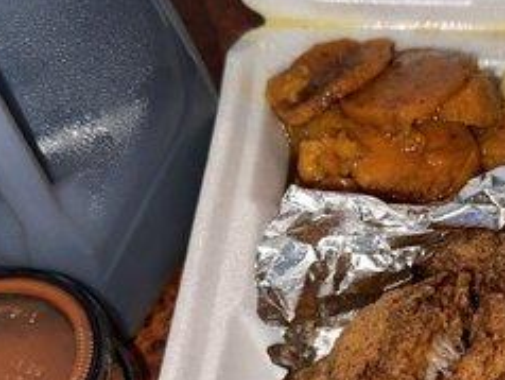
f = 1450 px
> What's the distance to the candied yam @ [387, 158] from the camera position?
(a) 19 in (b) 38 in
(a)
